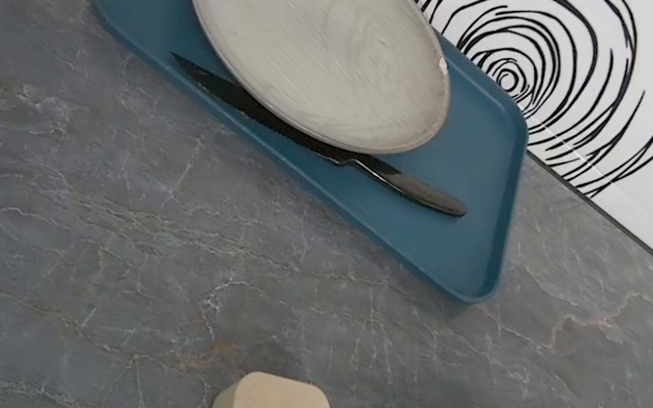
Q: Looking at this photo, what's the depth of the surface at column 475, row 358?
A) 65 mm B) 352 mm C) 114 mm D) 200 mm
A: B
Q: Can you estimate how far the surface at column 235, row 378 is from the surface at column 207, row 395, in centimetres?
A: 1.5 cm.
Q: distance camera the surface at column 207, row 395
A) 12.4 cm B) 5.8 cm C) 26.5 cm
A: C
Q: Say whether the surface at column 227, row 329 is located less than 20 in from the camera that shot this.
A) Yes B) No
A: A
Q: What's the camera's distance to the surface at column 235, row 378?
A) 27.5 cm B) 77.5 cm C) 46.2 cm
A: A
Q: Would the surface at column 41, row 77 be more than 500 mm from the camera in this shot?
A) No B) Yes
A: A
